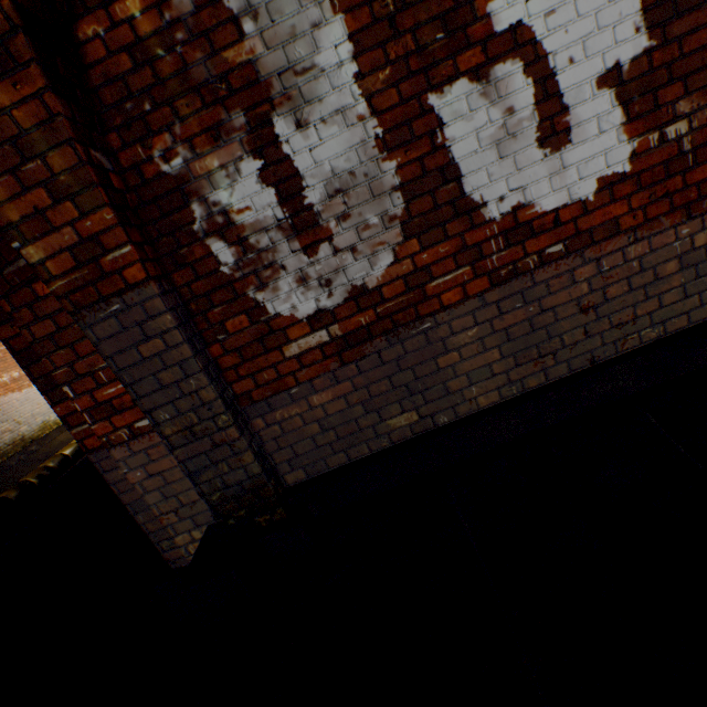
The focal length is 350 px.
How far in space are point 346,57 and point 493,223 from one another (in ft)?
3.75

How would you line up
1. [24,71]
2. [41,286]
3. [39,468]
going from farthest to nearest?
1. [39,468]
2. [41,286]
3. [24,71]

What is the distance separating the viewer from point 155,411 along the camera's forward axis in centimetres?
206

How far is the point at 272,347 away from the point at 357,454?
3.04ft

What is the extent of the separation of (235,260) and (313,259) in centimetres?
44

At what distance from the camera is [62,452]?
7.73m

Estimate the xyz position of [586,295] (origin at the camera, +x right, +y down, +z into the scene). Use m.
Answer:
(1.42, -0.36, 2.16)

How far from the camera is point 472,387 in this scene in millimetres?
2307

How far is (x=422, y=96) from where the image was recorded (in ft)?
6.02

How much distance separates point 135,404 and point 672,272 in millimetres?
3353

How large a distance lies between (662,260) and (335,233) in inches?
77.4

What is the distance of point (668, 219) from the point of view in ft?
6.75

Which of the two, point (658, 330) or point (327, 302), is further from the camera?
point (658, 330)

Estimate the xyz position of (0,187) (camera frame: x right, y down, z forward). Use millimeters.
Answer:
(-1633, -769, 1636)

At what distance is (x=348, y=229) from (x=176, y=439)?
5.25ft

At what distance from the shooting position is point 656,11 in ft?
5.81

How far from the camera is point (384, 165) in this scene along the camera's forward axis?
1917 millimetres

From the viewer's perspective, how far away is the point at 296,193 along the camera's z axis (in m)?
1.94

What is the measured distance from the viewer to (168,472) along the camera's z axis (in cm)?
228

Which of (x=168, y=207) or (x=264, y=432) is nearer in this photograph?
(x=168, y=207)

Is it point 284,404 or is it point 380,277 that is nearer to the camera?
point 380,277

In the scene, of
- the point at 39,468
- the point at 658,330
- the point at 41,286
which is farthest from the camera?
the point at 39,468

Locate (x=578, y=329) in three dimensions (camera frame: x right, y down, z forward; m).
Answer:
(1.41, -0.15, 2.22)
